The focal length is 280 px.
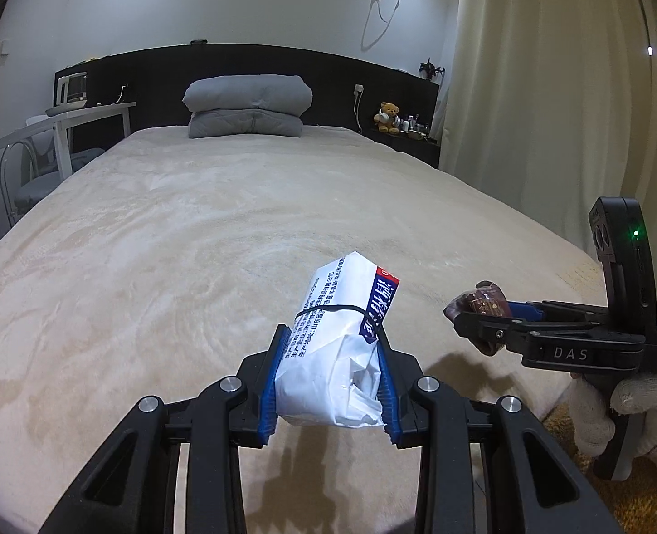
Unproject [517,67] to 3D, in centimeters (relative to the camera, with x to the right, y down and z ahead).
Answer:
(113.1, -119.4, 106.8)

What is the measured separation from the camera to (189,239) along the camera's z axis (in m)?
0.364

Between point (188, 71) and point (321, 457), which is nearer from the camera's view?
point (321, 457)

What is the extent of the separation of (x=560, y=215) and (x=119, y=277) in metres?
1.598

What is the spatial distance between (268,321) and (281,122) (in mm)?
1369

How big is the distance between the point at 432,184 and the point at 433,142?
1510mm

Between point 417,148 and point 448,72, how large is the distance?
33.91 inches

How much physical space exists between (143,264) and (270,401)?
1.031ft

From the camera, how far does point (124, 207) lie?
1.381 ft

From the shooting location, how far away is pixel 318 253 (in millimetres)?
388

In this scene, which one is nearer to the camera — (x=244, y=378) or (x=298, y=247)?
(x=244, y=378)

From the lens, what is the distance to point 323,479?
0.158 meters

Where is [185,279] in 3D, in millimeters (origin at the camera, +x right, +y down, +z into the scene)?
(-167, 15, 298)

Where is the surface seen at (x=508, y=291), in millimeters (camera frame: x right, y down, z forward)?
(276, 38, 367)

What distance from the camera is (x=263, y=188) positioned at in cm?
56.1

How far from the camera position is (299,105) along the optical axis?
52.55 inches

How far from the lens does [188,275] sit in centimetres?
30.3

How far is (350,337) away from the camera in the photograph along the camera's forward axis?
89 mm

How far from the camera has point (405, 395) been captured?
7.5 cm

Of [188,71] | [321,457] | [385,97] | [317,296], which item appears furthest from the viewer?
[385,97]

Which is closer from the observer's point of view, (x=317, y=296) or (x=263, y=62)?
(x=317, y=296)

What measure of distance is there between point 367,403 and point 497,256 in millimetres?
488

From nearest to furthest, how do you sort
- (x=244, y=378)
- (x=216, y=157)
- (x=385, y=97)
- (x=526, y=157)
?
(x=244, y=378)
(x=216, y=157)
(x=526, y=157)
(x=385, y=97)
